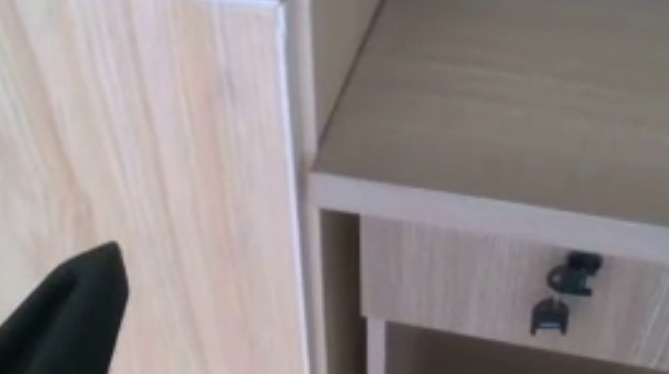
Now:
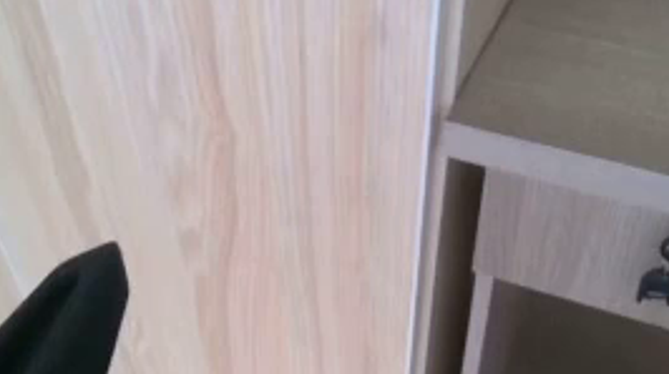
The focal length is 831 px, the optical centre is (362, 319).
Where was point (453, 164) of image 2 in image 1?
[325, 214]
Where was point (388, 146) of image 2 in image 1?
[254, 202]
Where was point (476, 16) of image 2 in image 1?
[329, 57]
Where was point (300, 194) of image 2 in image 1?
[170, 257]
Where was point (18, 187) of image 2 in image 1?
out of view
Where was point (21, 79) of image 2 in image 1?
out of view
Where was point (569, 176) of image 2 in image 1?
[445, 217]
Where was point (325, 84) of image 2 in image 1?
[178, 143]
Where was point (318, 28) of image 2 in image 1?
[160, 88]
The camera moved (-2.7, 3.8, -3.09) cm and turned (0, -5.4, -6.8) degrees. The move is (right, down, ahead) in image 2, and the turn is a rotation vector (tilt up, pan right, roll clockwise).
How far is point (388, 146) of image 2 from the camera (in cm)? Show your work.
Same point in image 1: (254, 202)
Lens distortion: small
Without the rotation = (254, 202) rotated by (0, 5.4, 6.8) degrees = (347, 196)
Disparity in y = 196 - 146 = 50 px
Pixels from centre = 196 - 319 = -123 px
Depth = (focal length * move down - pixels from centre * move ahead) / disparity = (831 * 3.8 - (-123) * (-3.09)) / 50 = (3157.8 - 380.07) / 50 = 2777.73 / 50 = 55.6 cm
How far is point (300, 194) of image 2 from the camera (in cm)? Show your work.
Same point in image 1: (170, 257)
Lens distortion: small
Without the rotation = (170, 257) rotated by (0, 5.4, 6.8) degrees = (259, 241)
Disparity in y = 241 - 194 = 47 px
Pixels from centre = 241 - 319 = -78 px
Depth = (focal length * move down - pixels from centre * move ahead) / disparity = (831 * 3.8 - (-78) * (-3.09)) / 47 = (3157.8 - 241.02) / 47 = 2916.78 / 47 = 62.1 cm
